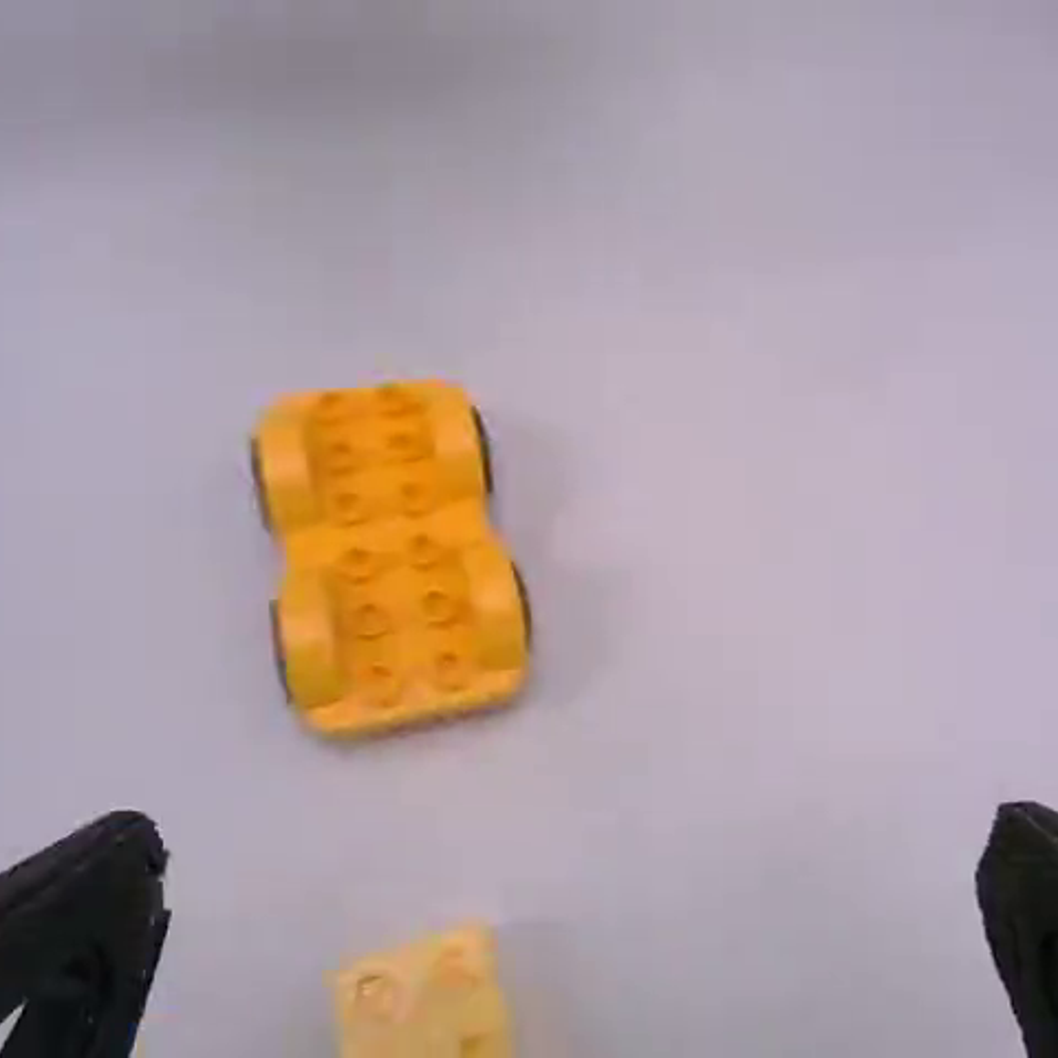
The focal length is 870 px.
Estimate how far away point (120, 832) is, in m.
0.087
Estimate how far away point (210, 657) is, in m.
0.219
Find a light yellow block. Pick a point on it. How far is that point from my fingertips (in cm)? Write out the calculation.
Where the fingertips would meet: at (577, 856), depth ~ 9.5 cm
Light yellow block: at (426, 999), depth ~ 16.9 cm
Ahead = object depth - fingertip depth = 16.9 - 9.5 = 7.4 cm
Right of the fingertips ~ -2.9 cm
Down from the fingertips ~ 5.6 cm
Straight-line distance = sqrt(ahead**2 + right**2 + down**2) = sqrt(7.4**2 + (-2.9)**2 + 5.6**2) = 9.7 cm
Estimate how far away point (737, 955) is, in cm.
20.2
